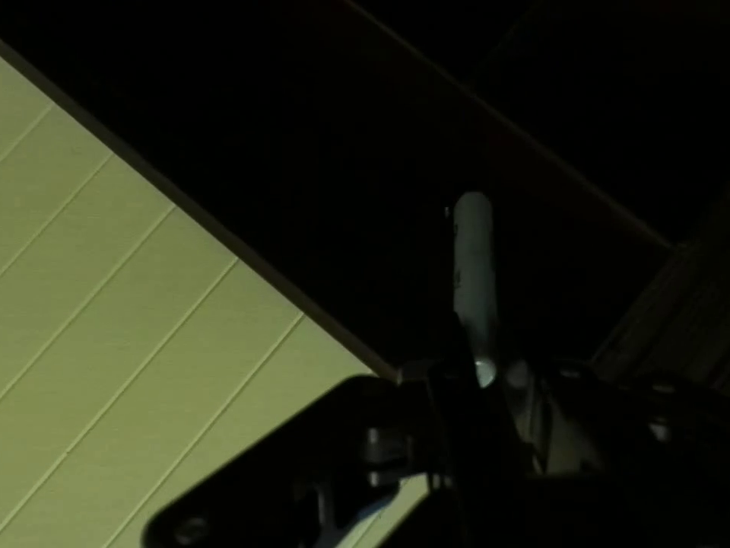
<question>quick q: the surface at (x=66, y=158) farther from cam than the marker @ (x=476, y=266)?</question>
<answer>yep</answer>
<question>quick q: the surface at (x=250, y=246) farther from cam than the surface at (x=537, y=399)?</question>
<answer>yep</answer>
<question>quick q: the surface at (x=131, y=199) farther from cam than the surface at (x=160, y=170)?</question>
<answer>yep</answer>
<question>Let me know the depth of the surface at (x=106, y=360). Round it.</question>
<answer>~0.52m</answer>
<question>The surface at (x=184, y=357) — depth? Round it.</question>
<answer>~0.51m</answer>
